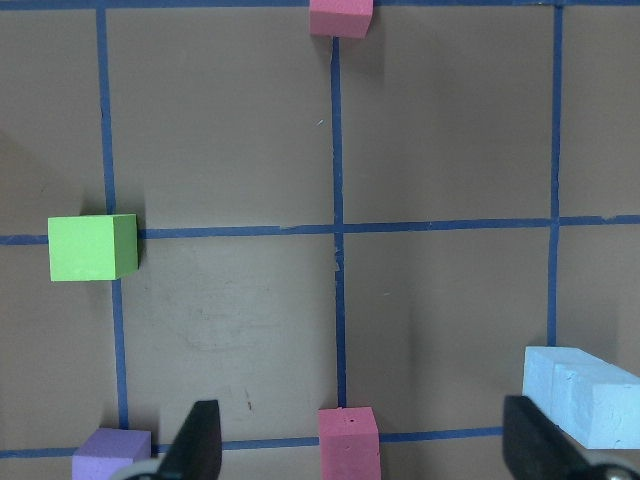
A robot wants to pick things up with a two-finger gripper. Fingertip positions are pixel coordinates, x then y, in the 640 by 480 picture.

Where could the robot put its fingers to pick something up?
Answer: [[71, 207], [117, 285]]

